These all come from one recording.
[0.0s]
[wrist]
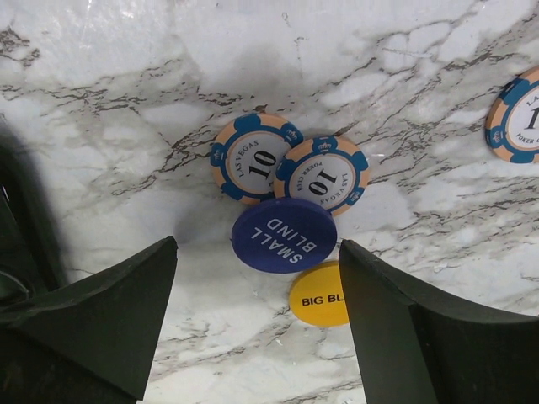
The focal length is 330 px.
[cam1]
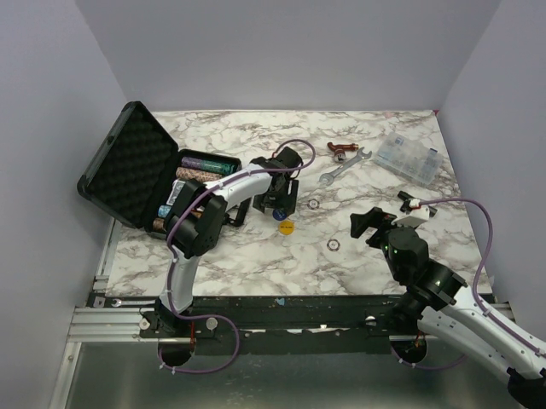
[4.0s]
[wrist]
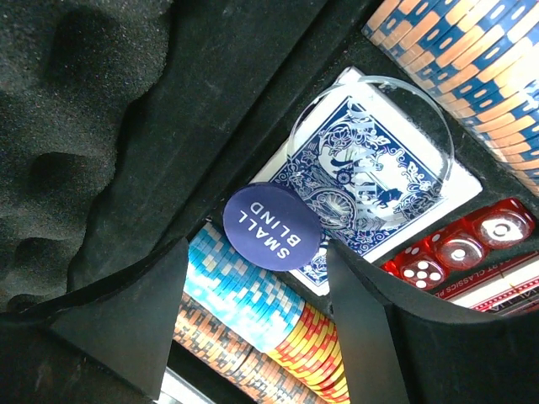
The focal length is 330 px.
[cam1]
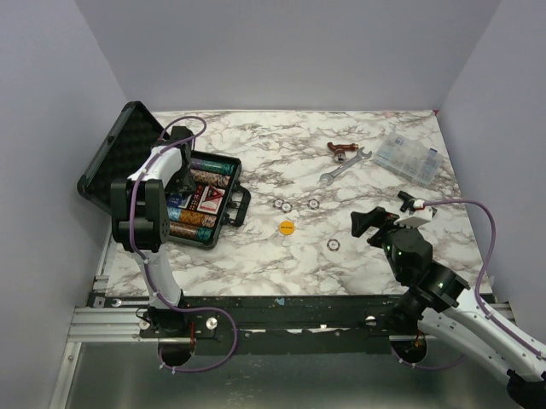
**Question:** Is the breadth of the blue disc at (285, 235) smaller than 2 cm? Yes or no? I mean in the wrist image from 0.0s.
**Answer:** No.

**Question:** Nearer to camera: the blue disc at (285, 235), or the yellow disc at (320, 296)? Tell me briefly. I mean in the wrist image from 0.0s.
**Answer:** The blue disc.

